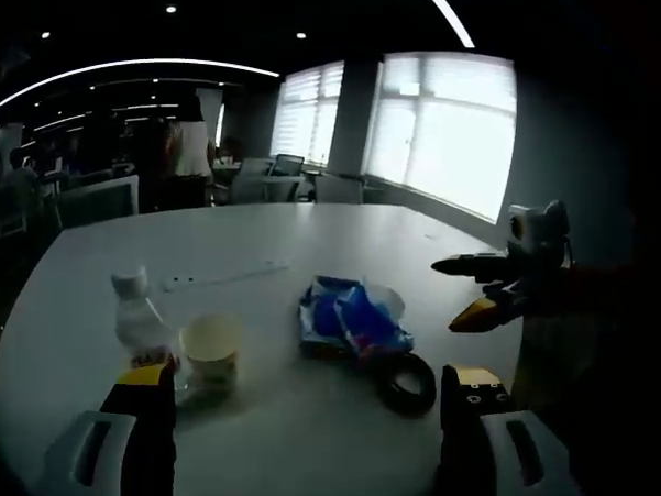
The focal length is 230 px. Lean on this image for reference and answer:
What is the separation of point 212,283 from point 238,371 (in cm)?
23.2

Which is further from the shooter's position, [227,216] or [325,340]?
[227,216]

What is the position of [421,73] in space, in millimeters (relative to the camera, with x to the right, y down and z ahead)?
(1169, -2189, 2149)

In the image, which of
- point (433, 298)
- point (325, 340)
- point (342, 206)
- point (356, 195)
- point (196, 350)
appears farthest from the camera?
point (356, 195)

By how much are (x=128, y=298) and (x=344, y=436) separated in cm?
26.8

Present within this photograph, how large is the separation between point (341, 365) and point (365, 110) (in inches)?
132.24

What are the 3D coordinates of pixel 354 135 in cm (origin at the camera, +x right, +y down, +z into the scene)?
(36.3, -162.1, 310.0)

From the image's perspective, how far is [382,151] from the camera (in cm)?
287.7

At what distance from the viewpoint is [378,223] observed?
3.659 feet

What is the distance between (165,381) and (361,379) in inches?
11.26

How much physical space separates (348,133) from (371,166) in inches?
25.62

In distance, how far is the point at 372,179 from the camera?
2.996 meters

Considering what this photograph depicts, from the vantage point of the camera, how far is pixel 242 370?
274 millimetres

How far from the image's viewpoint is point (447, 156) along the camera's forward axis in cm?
219.1

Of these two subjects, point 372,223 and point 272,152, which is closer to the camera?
point 372,223

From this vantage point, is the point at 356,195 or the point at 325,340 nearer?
the point at 325,340

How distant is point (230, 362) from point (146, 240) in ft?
1.929

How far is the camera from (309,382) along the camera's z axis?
0.920 feet

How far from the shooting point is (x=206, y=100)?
13.916ft

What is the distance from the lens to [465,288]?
626mm

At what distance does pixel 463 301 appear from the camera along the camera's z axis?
553 millimetres

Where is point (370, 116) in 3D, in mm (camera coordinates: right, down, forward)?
(565, -1824, 2837)

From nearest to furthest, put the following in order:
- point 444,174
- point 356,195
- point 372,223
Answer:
point 372,223 < point 356,195 < point 444,174
